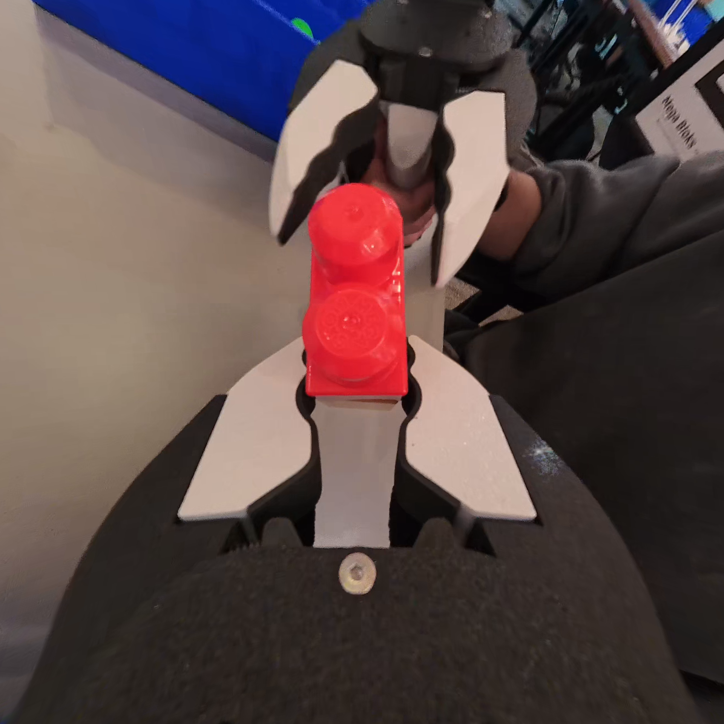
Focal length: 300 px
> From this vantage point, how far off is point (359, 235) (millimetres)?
Approximately 79 millimetres.
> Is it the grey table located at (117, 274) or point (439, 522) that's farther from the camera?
The grey table located at (117, 274).
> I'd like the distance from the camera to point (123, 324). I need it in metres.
Approximately 0.207 metres.
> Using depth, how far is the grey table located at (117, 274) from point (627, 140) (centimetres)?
Approximately 80.1 centimetres.
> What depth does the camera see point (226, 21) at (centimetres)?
Approximately 23.7 centimetres.
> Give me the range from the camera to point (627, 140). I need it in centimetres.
Approximately 54.5 centimetres.
